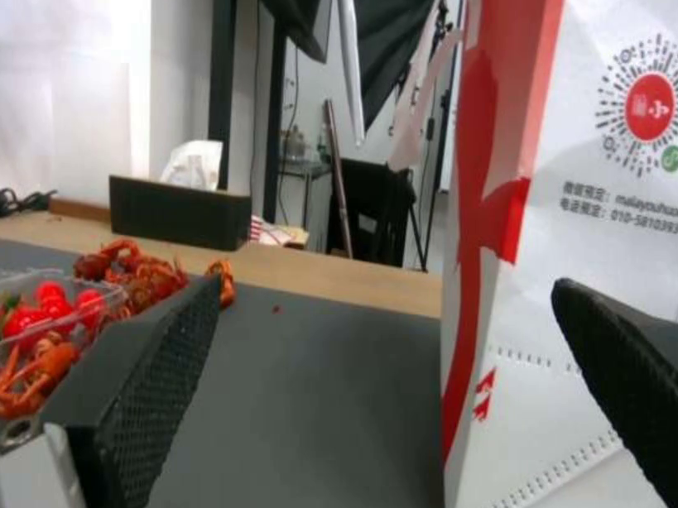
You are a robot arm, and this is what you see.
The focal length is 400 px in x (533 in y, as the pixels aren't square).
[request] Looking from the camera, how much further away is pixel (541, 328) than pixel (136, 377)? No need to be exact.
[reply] about 12 cm
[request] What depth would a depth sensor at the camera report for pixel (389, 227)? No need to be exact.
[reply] about 241 cm
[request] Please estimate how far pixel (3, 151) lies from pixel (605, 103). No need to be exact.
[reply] about 107 cm
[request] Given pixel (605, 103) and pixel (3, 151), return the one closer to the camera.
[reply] pixel (605, 103)
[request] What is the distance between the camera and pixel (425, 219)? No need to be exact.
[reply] about 279 cm
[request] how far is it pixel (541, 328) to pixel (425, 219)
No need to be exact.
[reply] about 266 cm
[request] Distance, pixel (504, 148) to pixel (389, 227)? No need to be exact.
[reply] about 222 cm
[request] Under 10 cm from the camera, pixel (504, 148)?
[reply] no
